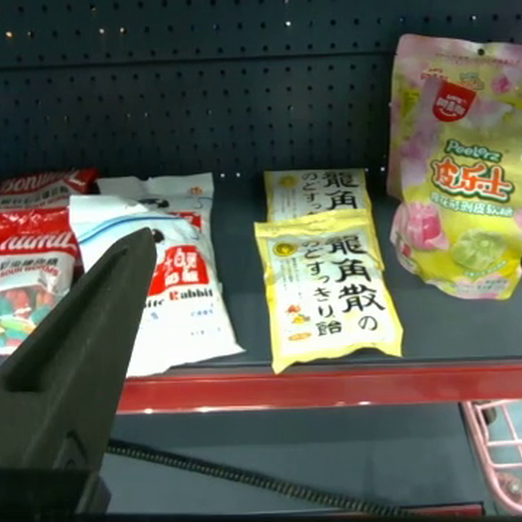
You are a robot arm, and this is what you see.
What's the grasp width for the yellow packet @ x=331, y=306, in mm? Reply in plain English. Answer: The breadth of the yellow packet @ x=331, y=306 is about 114 mm.
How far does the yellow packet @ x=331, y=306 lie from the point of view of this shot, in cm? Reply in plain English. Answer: The estimated depth of the yellow packet @ x=331, y=306 from the camera is 45.3 cm.
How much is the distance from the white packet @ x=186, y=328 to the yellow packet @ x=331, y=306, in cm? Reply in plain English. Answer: A string stretched from the white packet @ x=186, y=328 to the yellow packet @ x=331, y=306 would measure 13.4 cm.
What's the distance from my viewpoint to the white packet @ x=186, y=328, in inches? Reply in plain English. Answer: The range from the camera to the white packet @ x=186, y=328 is 16.5 in.
